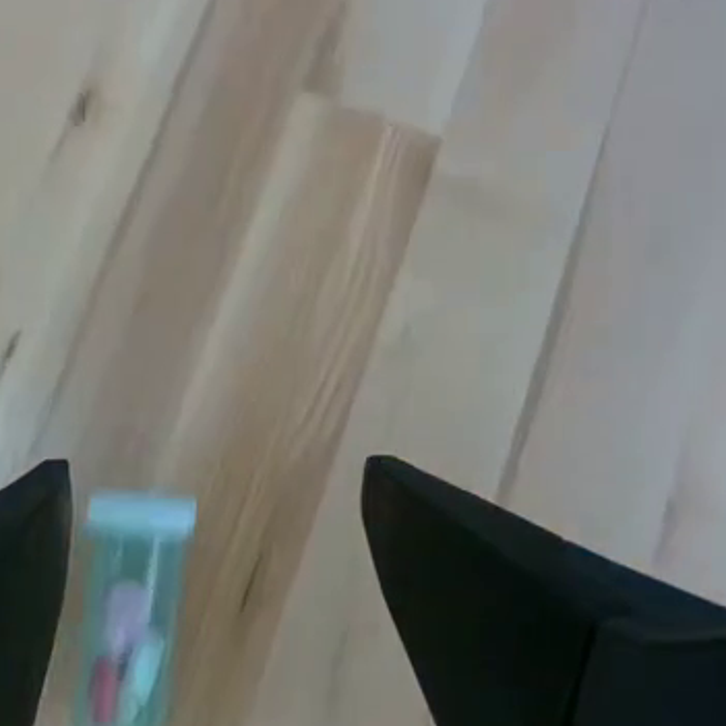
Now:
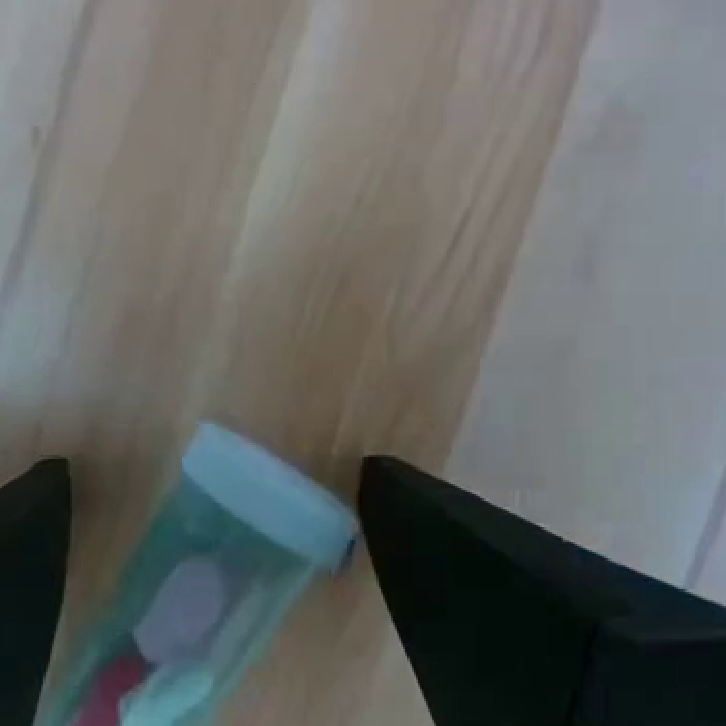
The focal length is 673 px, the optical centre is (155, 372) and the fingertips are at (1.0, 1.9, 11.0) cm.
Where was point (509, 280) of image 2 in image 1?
[348, 422]
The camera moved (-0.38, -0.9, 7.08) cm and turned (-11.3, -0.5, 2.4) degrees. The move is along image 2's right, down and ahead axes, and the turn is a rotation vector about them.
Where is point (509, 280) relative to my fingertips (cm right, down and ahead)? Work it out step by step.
Match in image 1: (348, 422)
Lens distortion: small
Corrected for the turn = (348, 422) rotated by (11.3, 0.5, -2.4) degrees = (355, 280)
Shift in x = 355 − 509 = -154 px
Pixels from centre = 355 − 155 = 200 px
Depth = (focal length × move right − pixels from centre × move ahead) ÷ shift = (673 × (-0.38) − 200 × 7.08) ÷ (-154) = (-255.74 − 1416) ÷ (-154) = -1671.74 ÷ (-154) = 10.9 cm
Right of the camera = (x − centre x) × depth ÷ focal length = (509 − 155) × 10.9 ÷ 673 = 5.7 cm
Down from the camera = (y − centre y) × depth ÷ focal length = (280 − 372) × 10.9 ÷ 673 = -1.5 cm
From the fingertips = (right, down, depth) − fingertips = (5.7, -1.5, 10.9) − (1.0, 1.9, 11.0) = (4.7, -3.4, -0.1) cm
Would the fingertips close on that exact spot? no
